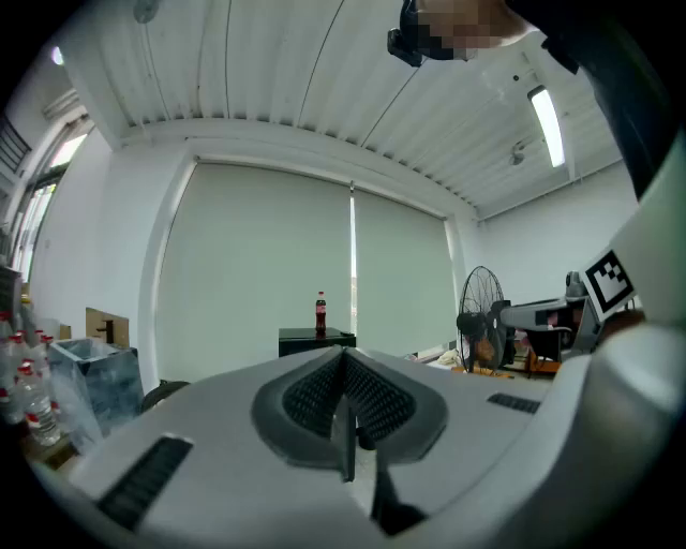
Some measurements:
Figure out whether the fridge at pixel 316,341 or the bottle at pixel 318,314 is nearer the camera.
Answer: the fridge
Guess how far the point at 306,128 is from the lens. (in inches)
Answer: 51.2 inches
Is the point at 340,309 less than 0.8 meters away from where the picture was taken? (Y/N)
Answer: N
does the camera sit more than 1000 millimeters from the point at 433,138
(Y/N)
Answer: Y
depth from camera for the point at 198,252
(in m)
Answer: 1.035 meters
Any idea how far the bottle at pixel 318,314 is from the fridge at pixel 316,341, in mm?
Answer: 211 millimeters
